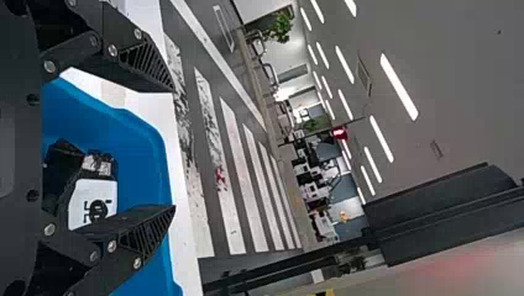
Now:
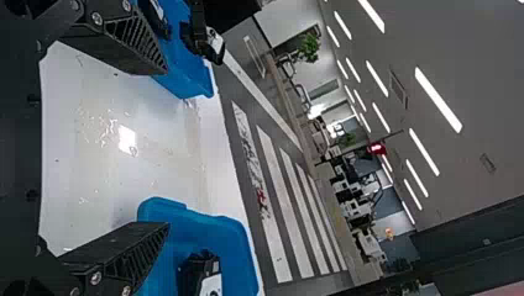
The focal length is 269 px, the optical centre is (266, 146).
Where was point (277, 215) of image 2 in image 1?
[235, 189]
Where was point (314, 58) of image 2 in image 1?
[285, 39]
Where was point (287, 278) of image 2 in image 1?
[240, 250]
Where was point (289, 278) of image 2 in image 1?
[243, 250]
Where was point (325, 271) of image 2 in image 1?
[280, 247]
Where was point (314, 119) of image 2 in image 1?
[281, 101]
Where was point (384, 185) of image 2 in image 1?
[343, 171]
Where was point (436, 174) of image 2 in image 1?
[391, 160]
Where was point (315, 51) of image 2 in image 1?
[287, 31]
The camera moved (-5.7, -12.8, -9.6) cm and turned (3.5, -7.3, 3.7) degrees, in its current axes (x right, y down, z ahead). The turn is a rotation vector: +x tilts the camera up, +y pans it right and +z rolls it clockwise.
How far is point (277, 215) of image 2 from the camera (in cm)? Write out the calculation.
Match in image 1: (235, 189)
Lens distortion: small
Corrected for the turn = (235, 189) rotated by (-3.5, 7.3, -3.7) degrees = (273, 207)
Disparity in y = 207 - 215 = -8 px, too small to triangulate
Estimated depth ~ 324.6 cm
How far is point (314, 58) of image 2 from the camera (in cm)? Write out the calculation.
Match in image 1: (285, 39)
Lens distortion: small
Corrected for the turn = (285, 39) rotated by (-3.5, 7.3, -3.7) degrees = (313, 54)
Disparity in y = 54 - 58 = -4 px, too small to triangulate
Estimated depth ~ 773.8 cm
